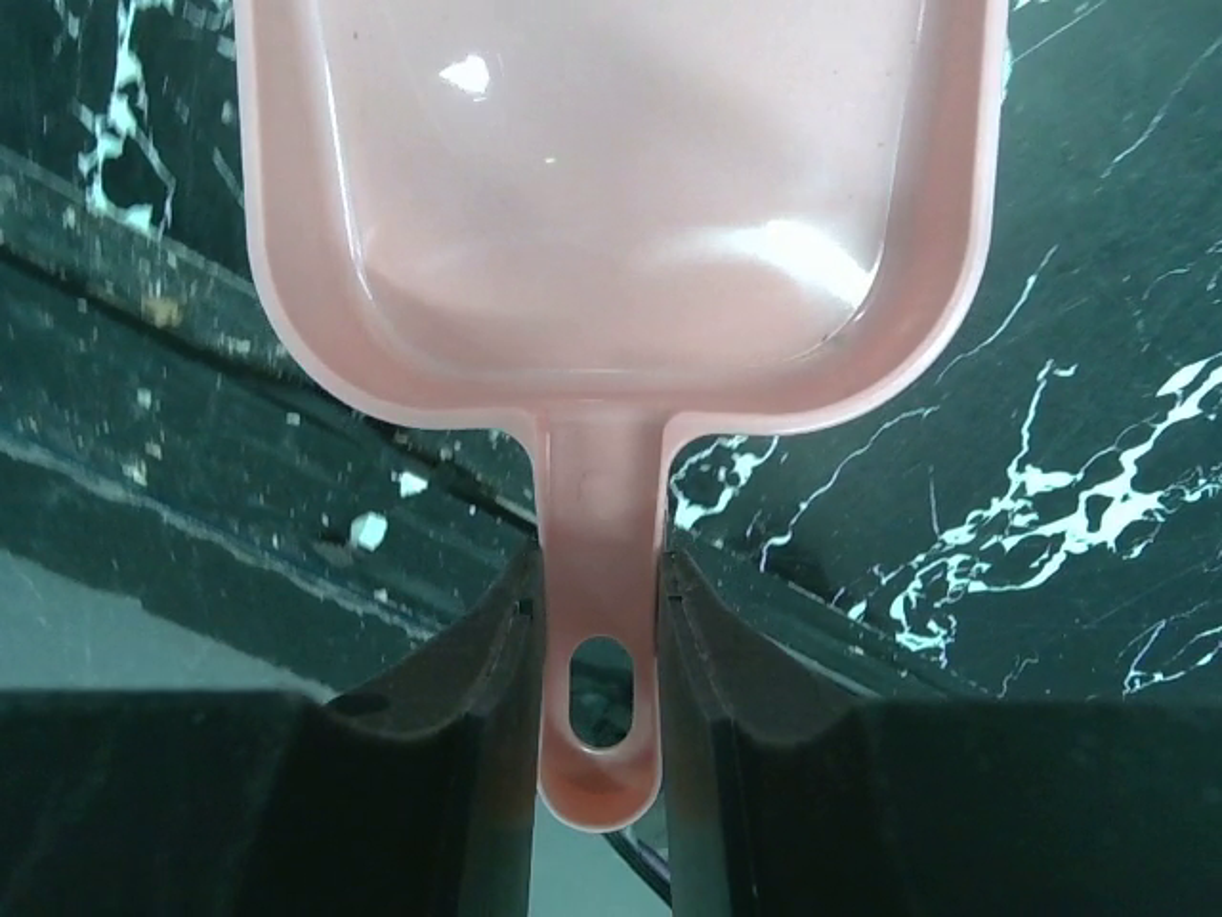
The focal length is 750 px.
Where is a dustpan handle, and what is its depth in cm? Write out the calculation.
Position in the image: (600, 467)
Edges: (602, 417), (602, 830)
Size in pixels = 830 − 417 = 413 px
True size ≈ 7.9 cm
Distance = focal length × true size ÷ size in pixels = 750 × 7.9 ÷ 413 = 14.3 cm
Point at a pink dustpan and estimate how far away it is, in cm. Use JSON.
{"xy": [613, 230], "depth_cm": 15.6}
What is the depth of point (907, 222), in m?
0.15
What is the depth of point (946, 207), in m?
0.14
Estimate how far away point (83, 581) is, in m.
0.30
